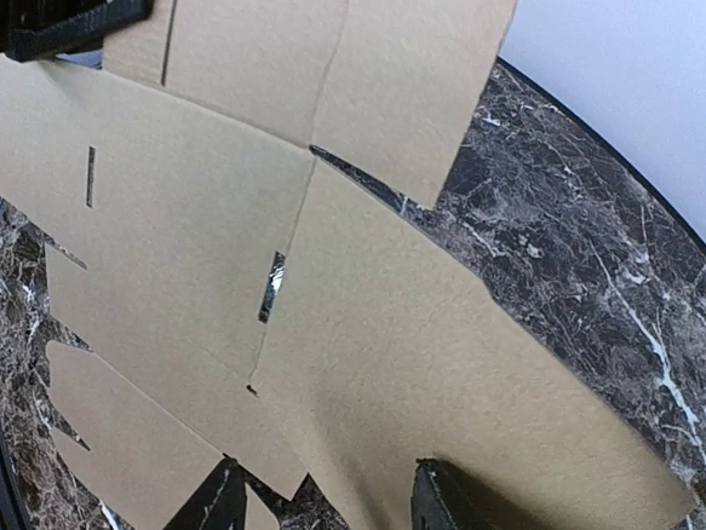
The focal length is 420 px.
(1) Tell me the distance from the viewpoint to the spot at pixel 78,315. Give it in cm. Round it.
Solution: 20 centimeters.
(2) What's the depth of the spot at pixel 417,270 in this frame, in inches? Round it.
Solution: 4 inches.
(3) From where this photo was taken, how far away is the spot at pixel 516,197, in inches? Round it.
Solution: 15 inches.
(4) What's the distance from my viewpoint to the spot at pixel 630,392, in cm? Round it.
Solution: 28 centimeters.
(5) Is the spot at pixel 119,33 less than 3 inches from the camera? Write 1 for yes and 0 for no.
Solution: 0
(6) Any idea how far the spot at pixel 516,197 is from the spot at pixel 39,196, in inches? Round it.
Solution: 15 inches.
